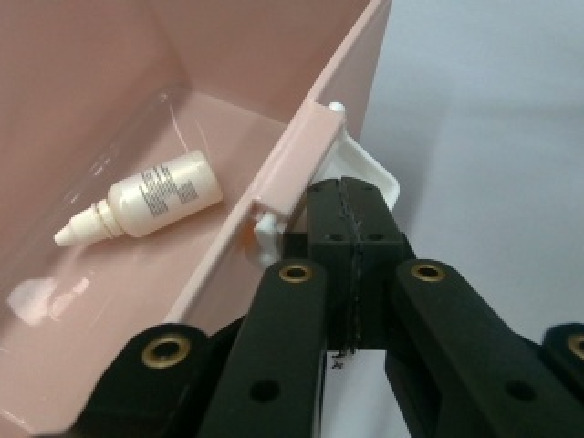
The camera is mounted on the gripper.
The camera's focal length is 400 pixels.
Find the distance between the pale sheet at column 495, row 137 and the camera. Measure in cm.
25
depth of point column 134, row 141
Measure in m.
0.26
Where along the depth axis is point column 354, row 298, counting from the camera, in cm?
8
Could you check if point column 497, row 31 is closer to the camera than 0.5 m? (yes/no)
Yes.
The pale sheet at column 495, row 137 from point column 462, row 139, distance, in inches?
1
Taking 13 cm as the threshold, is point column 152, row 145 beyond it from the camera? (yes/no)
Yes.
